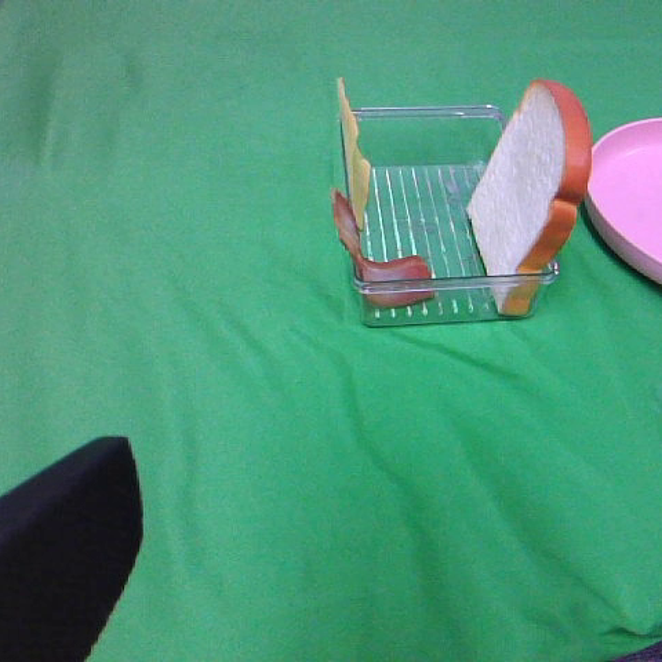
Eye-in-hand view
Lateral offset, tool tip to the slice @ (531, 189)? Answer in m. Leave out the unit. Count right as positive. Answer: 0.079
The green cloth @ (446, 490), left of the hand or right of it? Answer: right
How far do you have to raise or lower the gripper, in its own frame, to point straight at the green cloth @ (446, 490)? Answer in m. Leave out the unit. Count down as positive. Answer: 0.167
